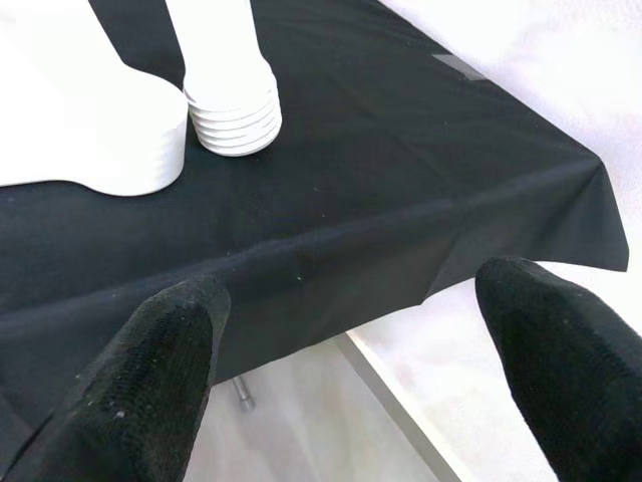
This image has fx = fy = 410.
**Question:** I'd like the distance from the camera to point 210,338. Give it in m. No need to be exact.
**Answer:** 0.08 m.

**Question:** How far off is point 540,354 from whoever took this picture? Give it in m. No need to be exact.
**Answer:** 0.07 m.

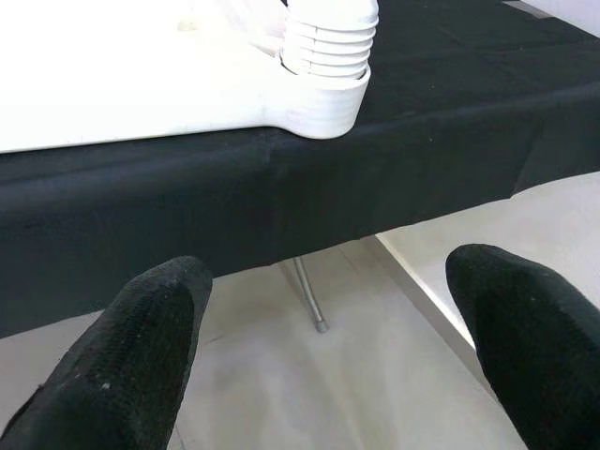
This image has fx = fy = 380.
**Question:** I'd like the distance from the camera to point 449,57. Give it in m. No need to be exact.
**Answer:** 0.40 m.

**Question:** How far off is point 91,170 from whoever took this picture? Give it in m. No need to be exact.
**Answer:** 0.22 m.

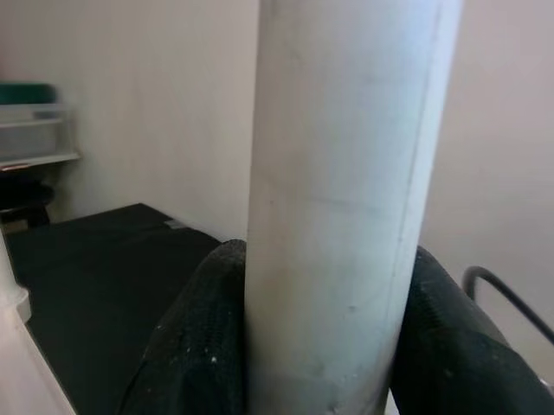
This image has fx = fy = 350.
**Question:** I'd like the distance from the camera to point 405,360. Give it in m. No need to be exact.
**Answer:** 0.06 m.

**Question:** How far off is point 218,289 from whoever took this picture? Give it in m. No need to be exact.
**Answer:** 0.07 m.

